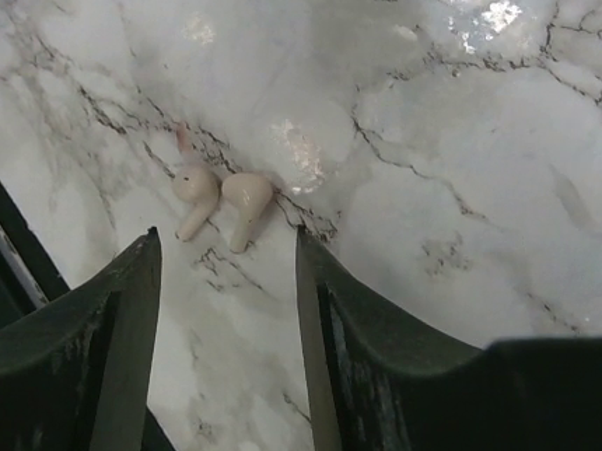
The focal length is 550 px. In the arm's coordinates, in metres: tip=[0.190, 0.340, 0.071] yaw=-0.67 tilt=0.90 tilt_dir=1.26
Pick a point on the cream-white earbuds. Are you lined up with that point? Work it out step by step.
Cream-white earbuds: at (247, 193)
Where the gripper would land if lowered straight down: (298, 223)
Error right in the image ≈ -0.015 m
Error up in the image ≈ 0.011 m
Image right, in the arm's axes = (cos(yaw), sin(yaw)) = (cos(-0.67), sin(-0.67)) = (0.784, -0.621)
Image up, in the arm's axes = (-sin(yaw), cos(yaw)) = (0.621, 0.784)
Move = error right × image right + error up × image up = -0.015 × (0.784, -0.621) + 0.011 × (0.621, 0.784) = (-0.005, 0.018) m
New position = tip + move = (0.190, 0.340) + (-0.005, 0.018) = (0.185, 0.358) m
Length of the move = √((-0.005)² + 0.018²) = 0.019 m
Lined up (within 0.02 m)? 0.019 < 0.02, so yes
